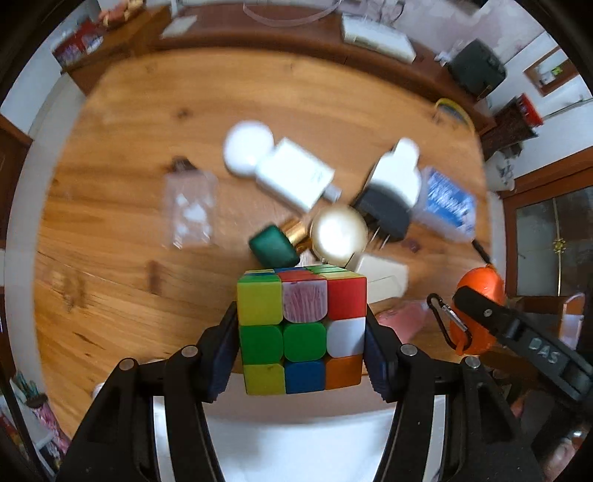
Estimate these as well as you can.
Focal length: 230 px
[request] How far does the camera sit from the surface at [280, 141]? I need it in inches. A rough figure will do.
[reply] Its depth is about 8 inches.
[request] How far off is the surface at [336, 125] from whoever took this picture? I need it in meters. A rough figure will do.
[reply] That's 0.22 meters.
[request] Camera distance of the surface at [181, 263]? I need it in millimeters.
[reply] The camera is 178 millimeters from the surface at [181, 263].
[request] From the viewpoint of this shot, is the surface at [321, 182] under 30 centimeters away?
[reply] yes
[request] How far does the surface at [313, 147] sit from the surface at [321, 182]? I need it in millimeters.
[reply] The distance is about 57 millimeters.
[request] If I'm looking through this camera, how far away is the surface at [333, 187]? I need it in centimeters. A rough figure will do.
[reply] Estimated at 19 centimeters.
